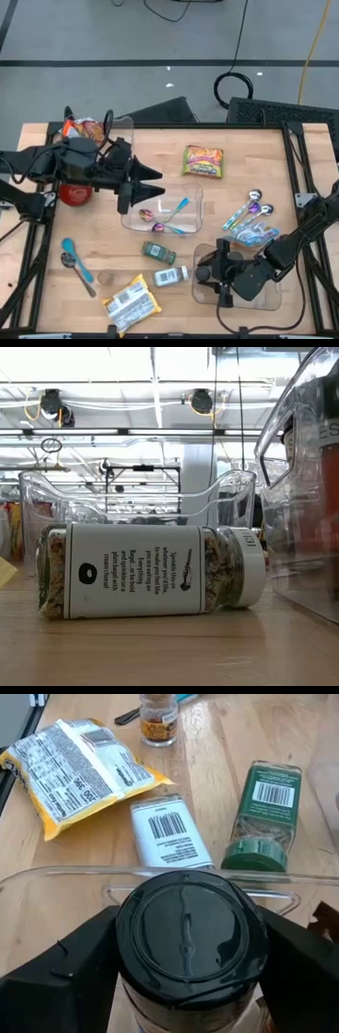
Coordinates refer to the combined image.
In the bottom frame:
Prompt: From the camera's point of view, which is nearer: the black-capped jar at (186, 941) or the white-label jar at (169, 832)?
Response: The black-capped jar

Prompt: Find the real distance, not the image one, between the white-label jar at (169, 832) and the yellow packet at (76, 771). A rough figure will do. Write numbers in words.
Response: Eleven centimetres

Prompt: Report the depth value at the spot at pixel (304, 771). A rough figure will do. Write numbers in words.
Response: Thirty-two centimetres

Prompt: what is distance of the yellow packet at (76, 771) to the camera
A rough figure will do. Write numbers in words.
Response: Twenty-six centimetres

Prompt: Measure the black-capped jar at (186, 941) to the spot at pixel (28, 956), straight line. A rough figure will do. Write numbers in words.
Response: Sixteen centimetres

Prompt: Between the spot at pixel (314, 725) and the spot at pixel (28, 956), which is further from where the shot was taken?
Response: The spot at pixel (314, 725)

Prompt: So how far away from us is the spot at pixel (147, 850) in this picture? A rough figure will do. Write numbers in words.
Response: Twenty centimetres

